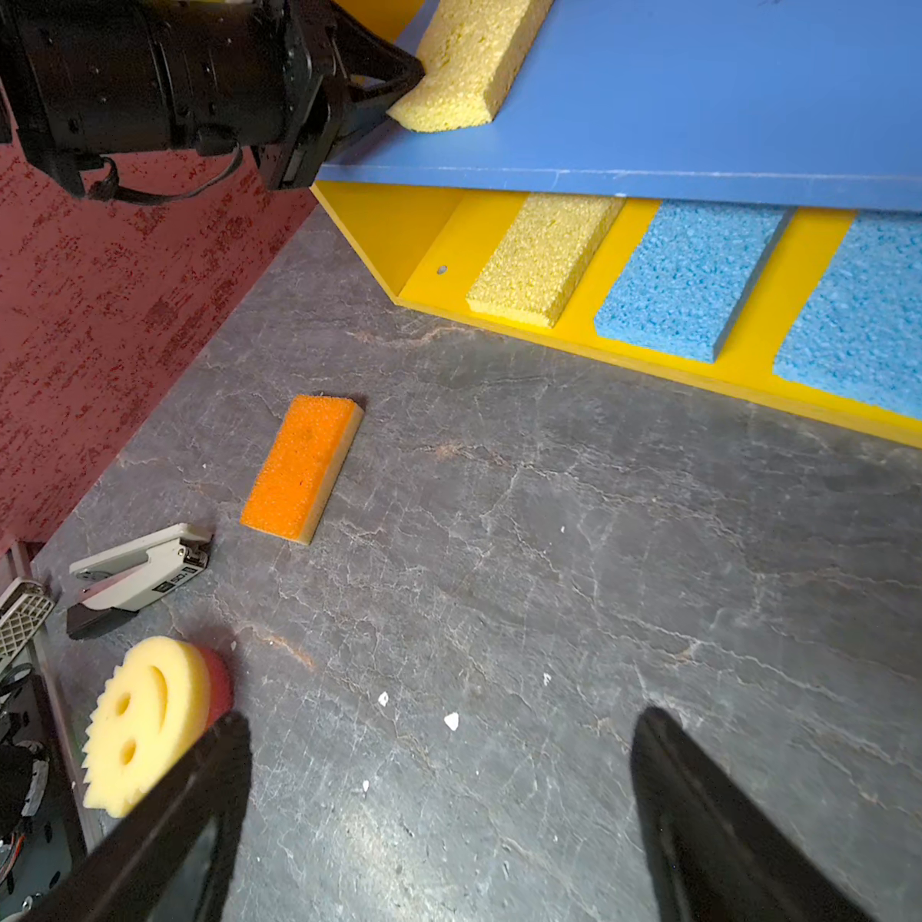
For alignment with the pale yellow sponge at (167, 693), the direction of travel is left.
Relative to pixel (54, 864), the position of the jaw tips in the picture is higher.
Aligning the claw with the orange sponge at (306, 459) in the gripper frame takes 10.4 cm to the left and 10.4 cm down.
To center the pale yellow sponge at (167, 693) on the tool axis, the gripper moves 18.0 cm to the left and 20.5 cm down.
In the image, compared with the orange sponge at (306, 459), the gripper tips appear lower.
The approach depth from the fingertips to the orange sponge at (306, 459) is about 30.8 cm.
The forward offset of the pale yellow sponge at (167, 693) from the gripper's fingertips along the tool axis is 18.1 cm.
